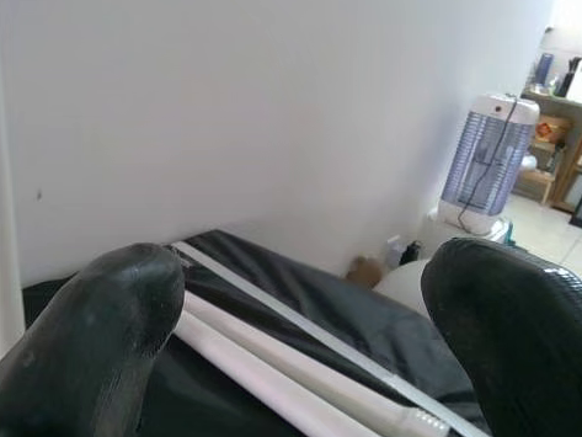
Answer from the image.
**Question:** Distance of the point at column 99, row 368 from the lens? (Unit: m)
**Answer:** 0.062 meters

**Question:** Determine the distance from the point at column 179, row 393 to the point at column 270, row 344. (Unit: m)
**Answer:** 0.114 meters

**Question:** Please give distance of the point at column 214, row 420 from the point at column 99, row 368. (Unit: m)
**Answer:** 0.410 meters

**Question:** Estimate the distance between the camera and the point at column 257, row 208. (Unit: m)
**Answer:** 0.824 meters

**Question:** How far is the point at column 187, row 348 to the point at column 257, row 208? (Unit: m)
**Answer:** 0.349 meters

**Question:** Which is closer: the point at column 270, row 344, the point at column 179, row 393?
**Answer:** the point at column 179, row 393

